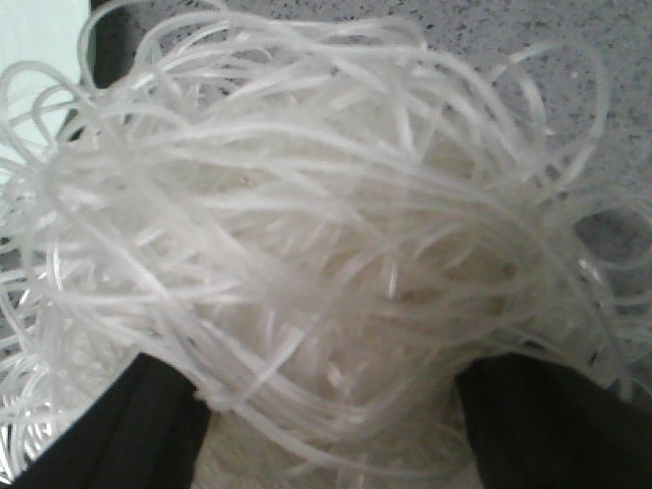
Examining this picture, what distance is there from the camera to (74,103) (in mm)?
199

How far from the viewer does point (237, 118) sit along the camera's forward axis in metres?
0.091

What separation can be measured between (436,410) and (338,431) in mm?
19

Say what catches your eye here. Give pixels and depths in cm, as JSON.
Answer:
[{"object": "vermicelli", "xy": [307, 234], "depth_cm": 9.9}]

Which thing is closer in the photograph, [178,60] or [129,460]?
[129,460]

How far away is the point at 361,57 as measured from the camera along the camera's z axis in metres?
0.094

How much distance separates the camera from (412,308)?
9.4 centimetres

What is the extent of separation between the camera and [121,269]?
0.317 ft

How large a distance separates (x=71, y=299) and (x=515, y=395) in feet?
0.285

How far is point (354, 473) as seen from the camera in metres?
0.088

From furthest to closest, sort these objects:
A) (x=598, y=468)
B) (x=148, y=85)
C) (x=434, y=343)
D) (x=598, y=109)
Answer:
1. (x=598, y=109)
2. (x=148, y=85)
3. (x=434, y=343)
4. (x=598, y=468)

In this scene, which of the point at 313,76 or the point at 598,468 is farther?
the point at 313,76

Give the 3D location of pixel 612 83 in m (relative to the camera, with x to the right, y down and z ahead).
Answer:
(0.112, -0.058, 0.195)

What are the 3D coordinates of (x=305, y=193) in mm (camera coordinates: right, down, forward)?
(-3, -8, 98)

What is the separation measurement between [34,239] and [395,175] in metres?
0.086

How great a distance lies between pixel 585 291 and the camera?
0.123m

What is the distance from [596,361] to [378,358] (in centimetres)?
8.2

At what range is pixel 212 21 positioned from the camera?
212 mm
